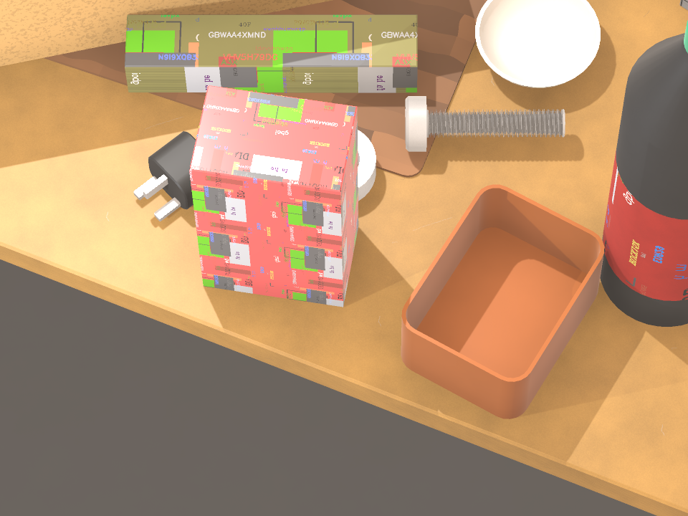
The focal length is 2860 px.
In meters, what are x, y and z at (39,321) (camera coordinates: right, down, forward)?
(-0.312, 0.065, 2.939)

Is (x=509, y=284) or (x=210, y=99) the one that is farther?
(x=509, y=284)

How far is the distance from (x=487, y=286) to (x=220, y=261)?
18.2cm

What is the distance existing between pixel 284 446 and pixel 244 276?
3.222ft

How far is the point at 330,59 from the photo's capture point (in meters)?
1.965

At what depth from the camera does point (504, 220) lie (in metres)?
1.933

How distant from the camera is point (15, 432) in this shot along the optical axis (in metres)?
2.884

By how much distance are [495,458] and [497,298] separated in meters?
0.960

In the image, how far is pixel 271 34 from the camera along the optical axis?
197.5 centimetres

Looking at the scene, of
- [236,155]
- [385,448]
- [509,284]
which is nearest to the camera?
[236,155]

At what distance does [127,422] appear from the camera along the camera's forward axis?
9.473 ft

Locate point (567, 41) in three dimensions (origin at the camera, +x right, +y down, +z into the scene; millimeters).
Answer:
(157, -152, 2011)

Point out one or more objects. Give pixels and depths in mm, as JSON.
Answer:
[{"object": "bolt", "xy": [475, 123], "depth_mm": 1955}, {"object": "bowl", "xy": [537, 39], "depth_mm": 2012}]

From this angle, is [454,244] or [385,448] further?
[385,448]

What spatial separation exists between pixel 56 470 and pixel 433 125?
1019mm

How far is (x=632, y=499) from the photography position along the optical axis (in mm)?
1876

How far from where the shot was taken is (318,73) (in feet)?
6.468

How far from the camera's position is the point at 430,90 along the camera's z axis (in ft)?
6.548
